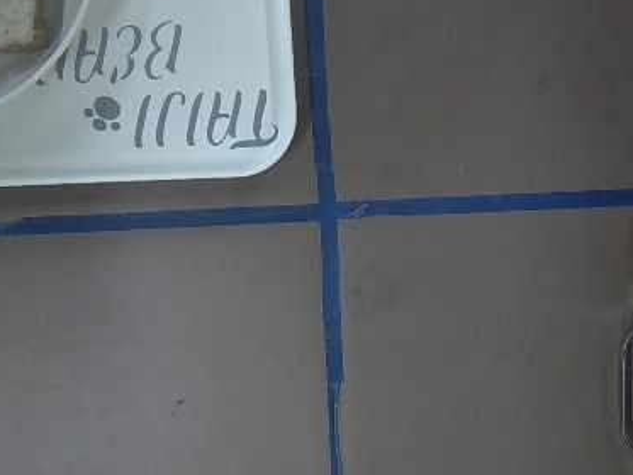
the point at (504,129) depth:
44.1 cm
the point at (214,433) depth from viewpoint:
47.7 cm
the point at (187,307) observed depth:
46.9 cm
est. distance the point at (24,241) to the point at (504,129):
28.4 cm
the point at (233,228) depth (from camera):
46.1 cm
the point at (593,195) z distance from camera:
44.0 cm
